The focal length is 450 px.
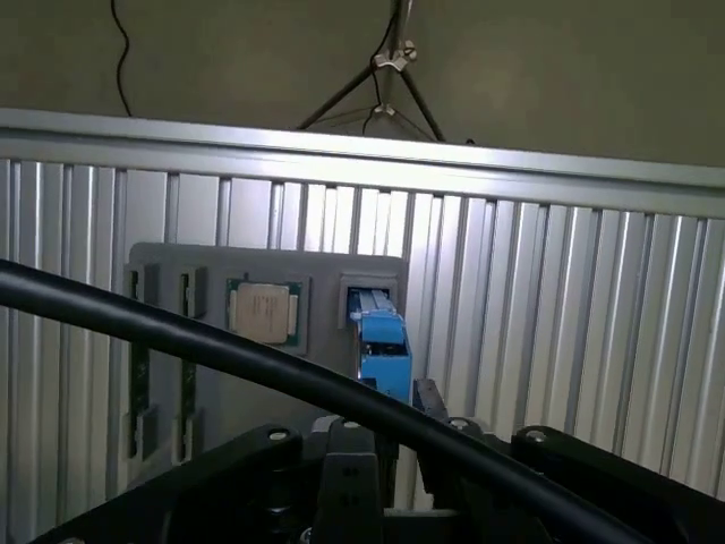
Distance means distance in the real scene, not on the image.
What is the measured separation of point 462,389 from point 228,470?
280mm

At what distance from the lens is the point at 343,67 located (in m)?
1.162

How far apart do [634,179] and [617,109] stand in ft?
3.470

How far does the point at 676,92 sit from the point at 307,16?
1013 mm

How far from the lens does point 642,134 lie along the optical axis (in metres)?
1.193

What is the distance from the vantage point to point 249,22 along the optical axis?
115.2 centimetres

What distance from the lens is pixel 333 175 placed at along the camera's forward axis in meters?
0.332

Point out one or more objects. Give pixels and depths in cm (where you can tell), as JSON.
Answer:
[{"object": "holder", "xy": [170, 283], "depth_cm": 32.7}, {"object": "black cable", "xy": [170, 330]}]

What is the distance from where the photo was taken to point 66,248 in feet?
1.101

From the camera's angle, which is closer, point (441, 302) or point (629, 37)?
point (441, 302)

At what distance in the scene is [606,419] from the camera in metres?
0.347

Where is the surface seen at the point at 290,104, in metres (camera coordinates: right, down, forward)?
(-0.187, -0.450, 1.162)

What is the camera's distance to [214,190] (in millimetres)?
332

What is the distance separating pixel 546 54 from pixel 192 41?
3.083 feet

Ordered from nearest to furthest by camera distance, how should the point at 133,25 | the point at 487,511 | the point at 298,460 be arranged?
1. the point at 487,511
2. the point at 298,460
3. the point at 133,25

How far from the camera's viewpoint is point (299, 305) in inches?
12.70

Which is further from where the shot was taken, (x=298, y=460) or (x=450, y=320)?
(x=450, y=320)

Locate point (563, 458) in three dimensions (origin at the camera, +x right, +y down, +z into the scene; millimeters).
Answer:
(45, 40, 98)
